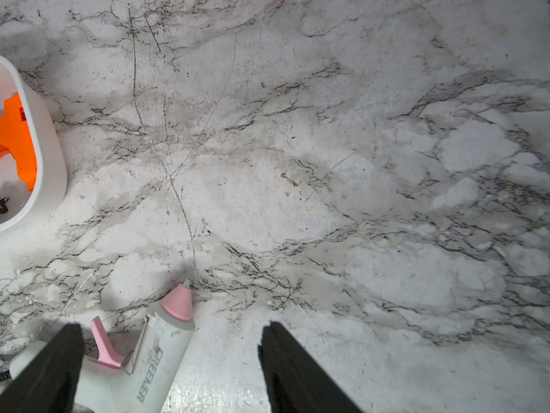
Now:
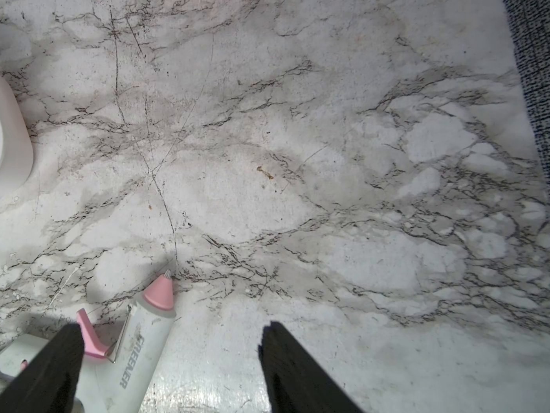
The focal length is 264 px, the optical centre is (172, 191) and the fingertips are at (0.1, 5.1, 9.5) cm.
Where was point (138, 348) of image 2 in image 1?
[156, 361]
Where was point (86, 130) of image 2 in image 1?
[102, 131]
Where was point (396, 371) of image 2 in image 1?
[428, 392]
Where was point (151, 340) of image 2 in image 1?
[170, 352]
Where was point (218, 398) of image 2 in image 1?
out of view
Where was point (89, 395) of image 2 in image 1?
[104, 407]
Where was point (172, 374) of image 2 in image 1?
[189, 387]
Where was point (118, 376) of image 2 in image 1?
[135, 389]
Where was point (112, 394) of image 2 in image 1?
[129, 408]
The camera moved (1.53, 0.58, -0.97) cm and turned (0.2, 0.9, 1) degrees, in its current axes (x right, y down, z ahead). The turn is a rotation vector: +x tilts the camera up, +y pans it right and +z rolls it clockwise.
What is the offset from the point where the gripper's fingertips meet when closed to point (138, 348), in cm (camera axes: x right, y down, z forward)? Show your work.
Match in image 1: (156, 361)
Lens distortion: small
Corrected for the turn = (156, 361) rotated by (-0.2, -0.9, -1) degrees = (155, 363)
Disparity in x = 155 − 138 = 17 px
Pixels from centre = 155 − 172 = -17 px
Depth = (focal length × move right − pixels from centre × move ahead) ÷ disparity = (264 × 1.53 − (-17) × (-0.97)) ÷ 17 = (403.92 − 16.49) ÷ 17 = 387.43 ÷ 17 = 22.8 cm
Right of the camera ≈ -2.9 cm
Down from the camera ≈ 12.6 cm
Offset = (right, down, depth) − fingertips = (-2.9, 12.6, 22.8) − (0.1, 5.1, 9.5) = (-3.0, 7.5, 13.3) cm
Is that point where the fingertips would close? no
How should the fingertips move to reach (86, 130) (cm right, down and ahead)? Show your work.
Match in image 1: (102, 131)
Lens distortion: small
Corrected for the turn = (102, 131) rotated by (-0.2, -0.9, -1) degrees = (97, 133)
Disparity in x = 97 − 86 = 11 px
Pixels from centre = 97 − 172 = -75 px
Depth = (focal length × move right − pixels from centre × move ahead) ÷ disparity = (264 × 1.53 − (-75) × (-0.97)) ÷ 11 = (403.92 − 72.75) ÷ 11 = 331.17 ÷ 11 = 30.1 cm
Right of the camera ≈ -9.8 cm
Down from the camera ≈ -6.5 cm
Offset = (right, down, depth) − fingertips = (-9.8, -6.5, 30.1) − (0.1, 5.1, 9.5) = (-9.9, -11.6, 20.6) cm
Is that point where the fingertips would close? no
